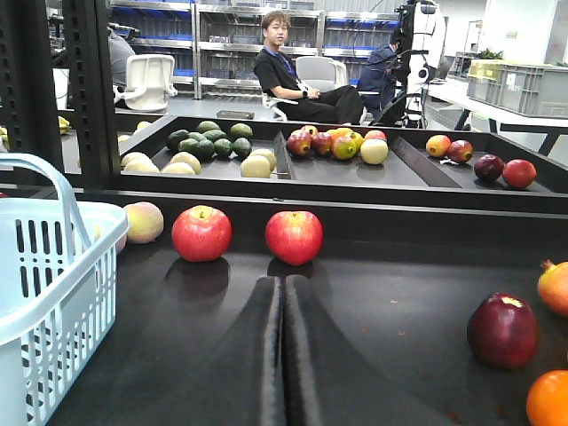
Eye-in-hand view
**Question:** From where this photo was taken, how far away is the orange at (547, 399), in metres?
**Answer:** Approx. 0.416 m

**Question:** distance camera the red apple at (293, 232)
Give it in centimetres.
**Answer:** Approx. 71.0 cm

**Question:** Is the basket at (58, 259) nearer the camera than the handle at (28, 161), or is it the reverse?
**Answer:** The handle

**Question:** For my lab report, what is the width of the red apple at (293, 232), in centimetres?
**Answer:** Approx. 9.5 cm

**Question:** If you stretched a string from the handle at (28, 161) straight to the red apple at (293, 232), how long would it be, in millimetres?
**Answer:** Approx. 410 mm

